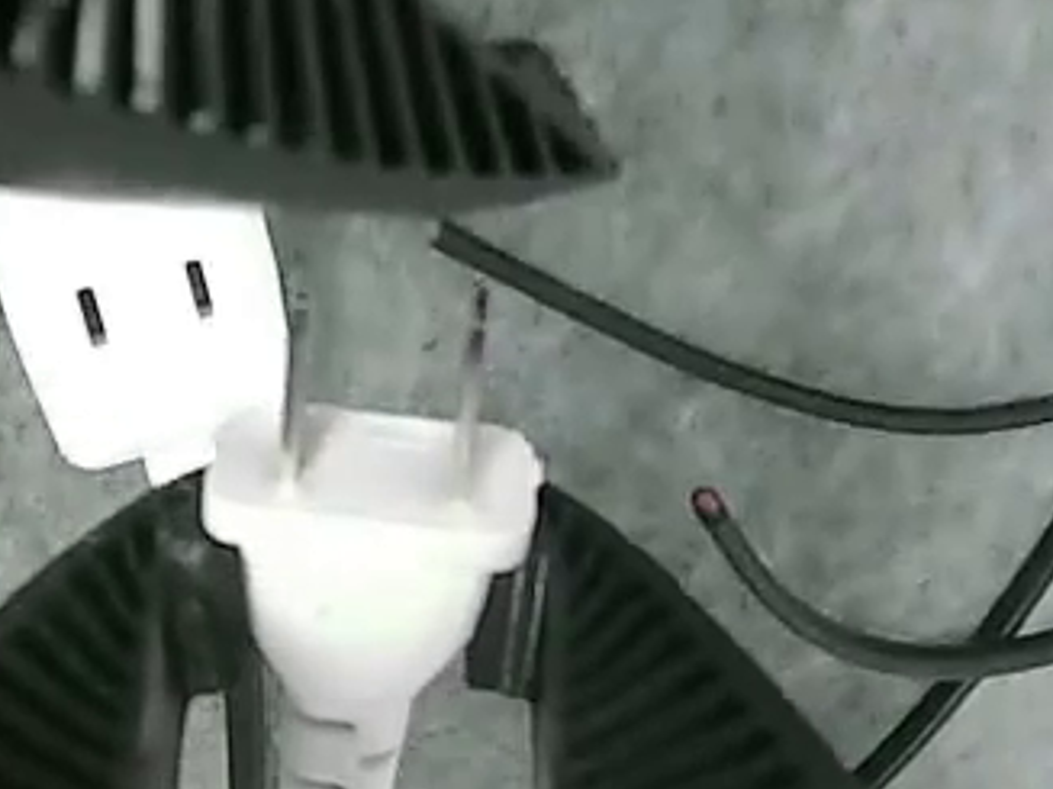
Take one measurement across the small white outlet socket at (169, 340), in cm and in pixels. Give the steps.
Physical span ≈ 3.0 cm
Edges: (6, 328), (285, 350)
Span in the image = √((285 - 6)² + (350 - 328)²) = 280 px
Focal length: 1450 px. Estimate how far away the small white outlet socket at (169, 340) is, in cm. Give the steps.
Distance = focal length × physical span / span in the image = 1450 × 3.0 / 280 = 15.5 cm
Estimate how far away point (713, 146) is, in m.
0.19
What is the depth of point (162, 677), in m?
0.10
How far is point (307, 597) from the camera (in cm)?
11.0
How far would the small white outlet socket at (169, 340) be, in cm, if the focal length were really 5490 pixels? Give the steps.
Distance = focal length × physical span / span in the image = 5490 × 3.0 / 280 = 58.8 cm
